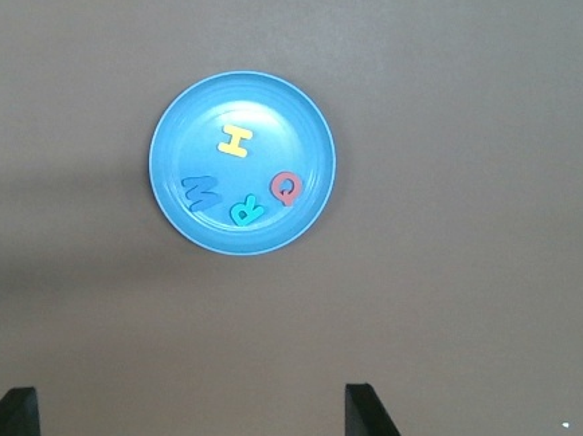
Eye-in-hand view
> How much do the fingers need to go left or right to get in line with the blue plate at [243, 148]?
1.3 in right
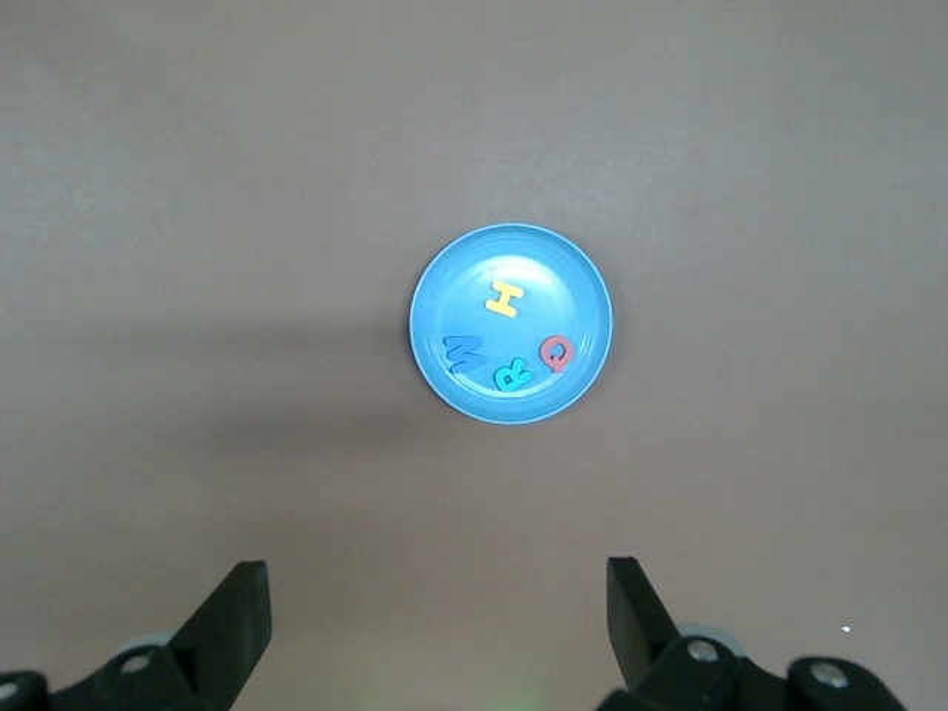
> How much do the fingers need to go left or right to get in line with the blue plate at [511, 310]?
1.9 in right
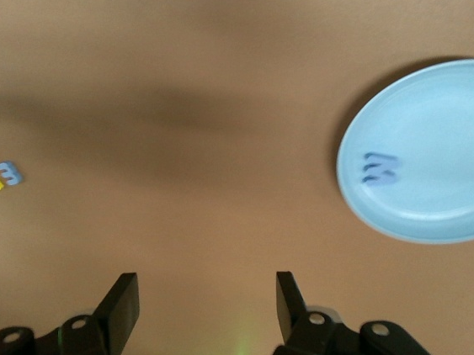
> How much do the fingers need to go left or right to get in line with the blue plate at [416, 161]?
8.2 in right
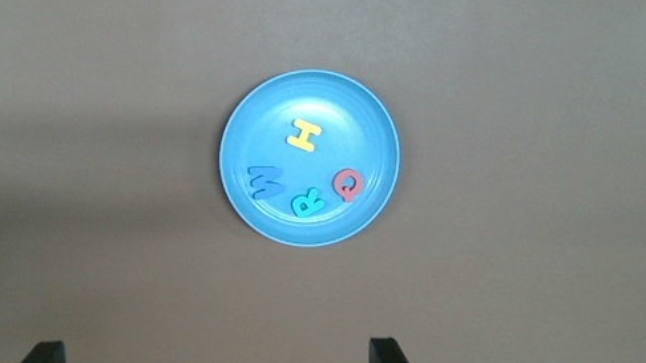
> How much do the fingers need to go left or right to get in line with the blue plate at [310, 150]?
3.1 in right
